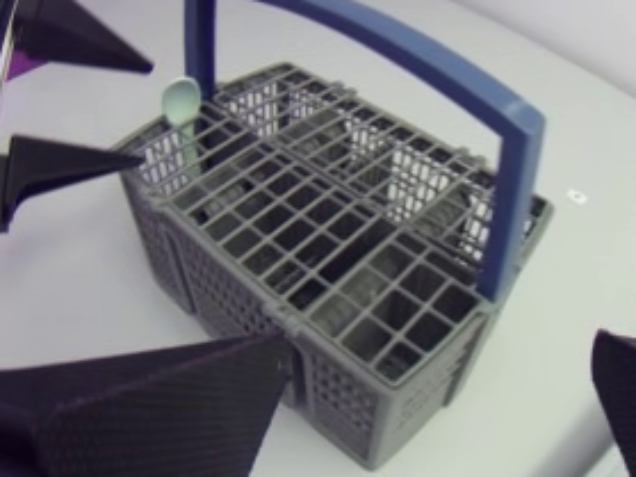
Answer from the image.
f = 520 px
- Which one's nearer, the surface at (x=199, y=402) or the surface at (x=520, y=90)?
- The surface at (x=199, y=402)
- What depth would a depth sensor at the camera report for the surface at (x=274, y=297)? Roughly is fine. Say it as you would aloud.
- Nine inches
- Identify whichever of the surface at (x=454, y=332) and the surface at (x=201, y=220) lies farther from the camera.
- The surface at (x=201, y=220)
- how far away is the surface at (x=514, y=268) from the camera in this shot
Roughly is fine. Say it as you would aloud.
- Eight inches
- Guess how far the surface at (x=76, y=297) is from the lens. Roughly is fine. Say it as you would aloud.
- Fourteen inches
